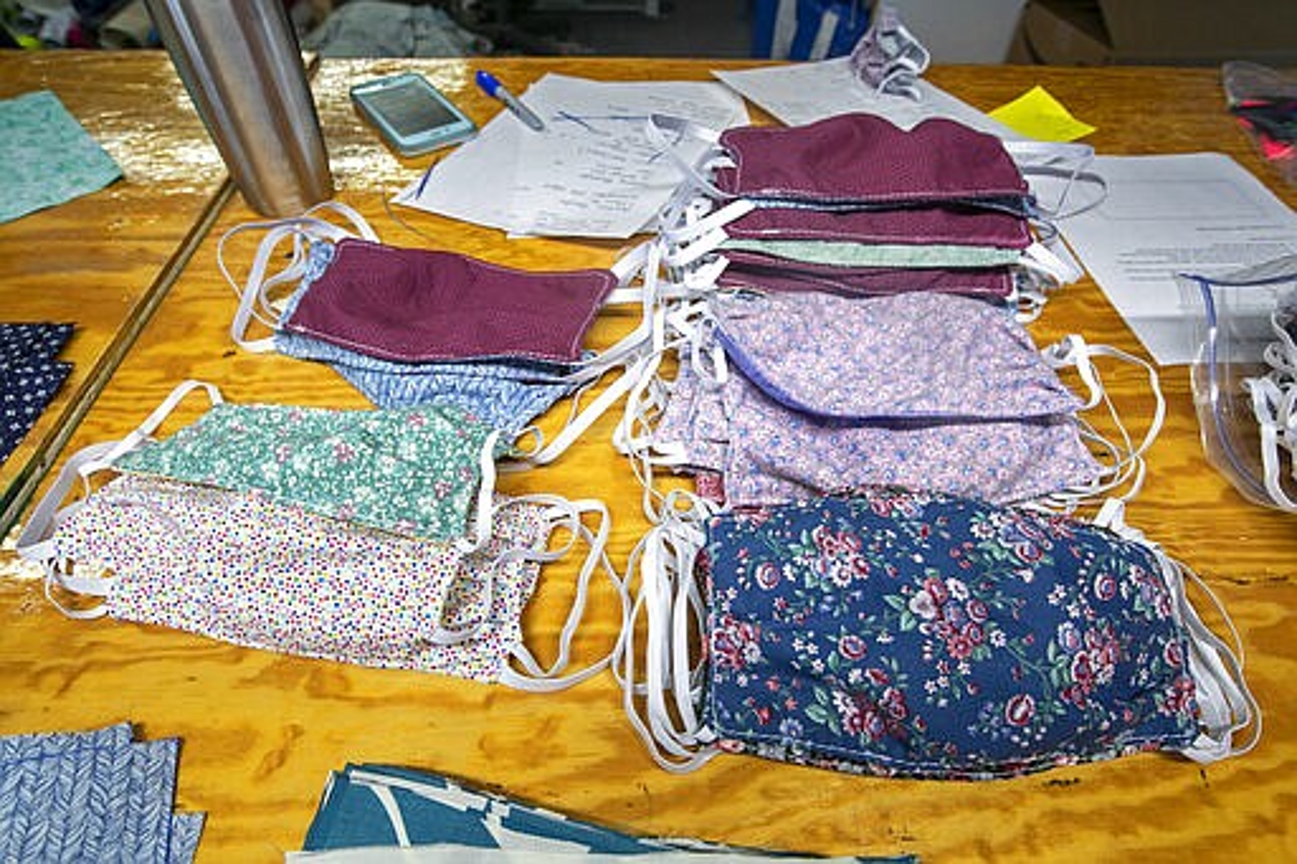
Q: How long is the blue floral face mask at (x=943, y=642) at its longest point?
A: 23.1cm
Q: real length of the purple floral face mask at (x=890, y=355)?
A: 18.3cm
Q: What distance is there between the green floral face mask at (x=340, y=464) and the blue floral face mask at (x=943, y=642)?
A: 26.4cm
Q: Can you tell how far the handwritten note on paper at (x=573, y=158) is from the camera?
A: 66.5cm
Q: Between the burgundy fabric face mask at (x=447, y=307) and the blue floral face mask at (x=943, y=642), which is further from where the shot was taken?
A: The burgundy fabric face mask
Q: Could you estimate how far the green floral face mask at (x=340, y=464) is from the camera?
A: 42.4cm
